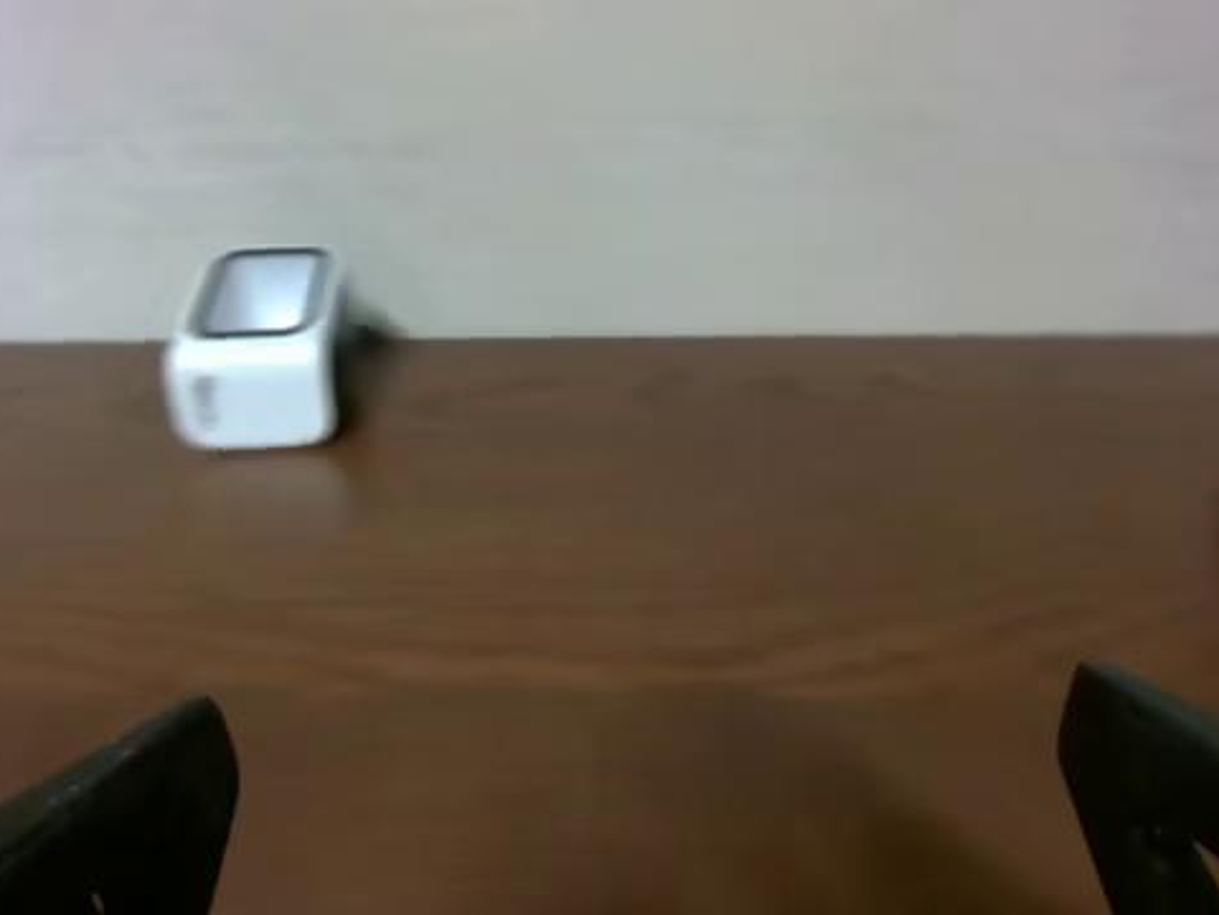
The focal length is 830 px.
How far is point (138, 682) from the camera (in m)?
0.324
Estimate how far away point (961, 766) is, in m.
0.287
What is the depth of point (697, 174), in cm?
53.8
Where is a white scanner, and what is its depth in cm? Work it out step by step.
Position in the image: (257, 349)
Edges: (166, 348), (336, 348)
Size in the image = 336 - 166 = 170 px
Physical size ≈ 8.9 cm
Depth = focal length · physical size / size in the image = 830 · 8.9 / 170 = 43.5 cm
